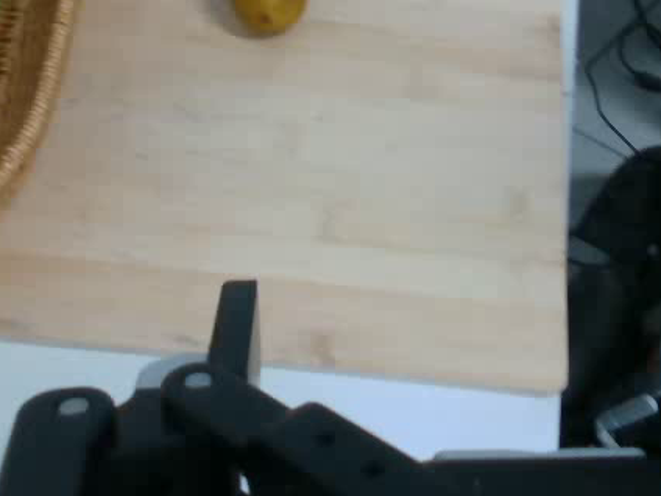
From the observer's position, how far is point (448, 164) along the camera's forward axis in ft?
1.817

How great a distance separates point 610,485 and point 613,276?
2.998 feet

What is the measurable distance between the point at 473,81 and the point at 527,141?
0.050 m

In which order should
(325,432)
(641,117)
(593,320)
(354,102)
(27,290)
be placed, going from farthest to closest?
(641,117) > (593,320) > (354,102) > (27,290) > (325,432)

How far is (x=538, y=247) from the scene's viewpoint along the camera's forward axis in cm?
54.3

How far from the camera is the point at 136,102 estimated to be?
21.50 inches

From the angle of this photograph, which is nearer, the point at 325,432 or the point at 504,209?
the point at 325,432

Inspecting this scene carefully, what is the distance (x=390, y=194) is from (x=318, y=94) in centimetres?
7.6

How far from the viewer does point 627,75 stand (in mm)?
1313

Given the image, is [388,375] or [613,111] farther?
[613,111]

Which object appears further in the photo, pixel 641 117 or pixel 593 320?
pixel 641 117

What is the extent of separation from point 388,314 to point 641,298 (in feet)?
1.796

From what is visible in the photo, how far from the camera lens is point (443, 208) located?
0.544m

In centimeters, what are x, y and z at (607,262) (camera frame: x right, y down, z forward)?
(30.1, 1.6, 103.9)

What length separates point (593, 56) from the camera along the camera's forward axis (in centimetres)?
131.9

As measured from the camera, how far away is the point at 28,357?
494 millimetres

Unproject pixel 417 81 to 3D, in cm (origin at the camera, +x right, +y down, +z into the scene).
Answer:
(5.3, -10.1, 57.0)

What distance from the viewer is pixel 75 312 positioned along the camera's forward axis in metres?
0.502

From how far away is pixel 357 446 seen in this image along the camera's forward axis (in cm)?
11.4

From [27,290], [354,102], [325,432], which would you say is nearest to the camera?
[325,432]

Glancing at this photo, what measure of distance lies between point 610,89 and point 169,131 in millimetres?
914

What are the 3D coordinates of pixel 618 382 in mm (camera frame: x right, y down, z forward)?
(284, 133, 953)
